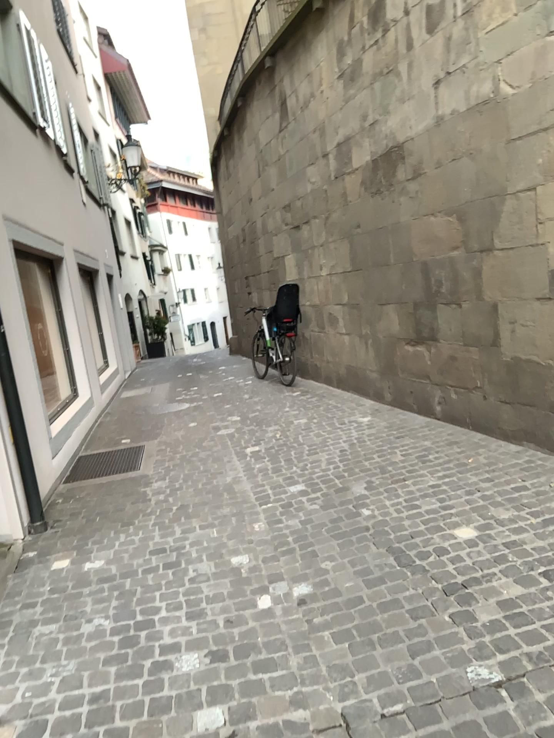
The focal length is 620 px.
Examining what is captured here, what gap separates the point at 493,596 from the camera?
258 cm

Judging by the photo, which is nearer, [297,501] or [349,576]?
[349,576]

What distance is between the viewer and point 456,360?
4855mm

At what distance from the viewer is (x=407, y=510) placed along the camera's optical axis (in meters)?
3.56

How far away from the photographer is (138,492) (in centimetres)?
466

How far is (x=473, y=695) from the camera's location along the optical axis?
6.82 feet

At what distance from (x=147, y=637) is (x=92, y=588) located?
644 millimetres

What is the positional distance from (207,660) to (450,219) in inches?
137

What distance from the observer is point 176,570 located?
3.26 meters

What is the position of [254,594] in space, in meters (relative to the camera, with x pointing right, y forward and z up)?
(-0.11, 2.93, -1.08)

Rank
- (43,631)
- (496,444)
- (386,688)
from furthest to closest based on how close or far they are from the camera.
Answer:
(496,444) > (43,631) > (386,688)

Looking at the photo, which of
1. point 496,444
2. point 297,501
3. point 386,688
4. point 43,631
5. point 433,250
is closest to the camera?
point 386,688

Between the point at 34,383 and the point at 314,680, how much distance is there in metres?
3.41

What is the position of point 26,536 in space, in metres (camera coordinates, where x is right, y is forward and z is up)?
(-1.64, 4.02, -1.10)

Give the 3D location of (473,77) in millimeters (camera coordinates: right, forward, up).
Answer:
(1341, 4258, 1988)

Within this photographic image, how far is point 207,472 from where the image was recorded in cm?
495

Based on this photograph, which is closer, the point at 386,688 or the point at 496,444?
the point at 386,688

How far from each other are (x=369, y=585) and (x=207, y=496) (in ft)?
5.90

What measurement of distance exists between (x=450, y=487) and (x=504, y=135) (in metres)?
2.26

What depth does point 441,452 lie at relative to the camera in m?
4.44

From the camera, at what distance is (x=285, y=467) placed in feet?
15.6

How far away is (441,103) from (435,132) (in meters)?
0.21
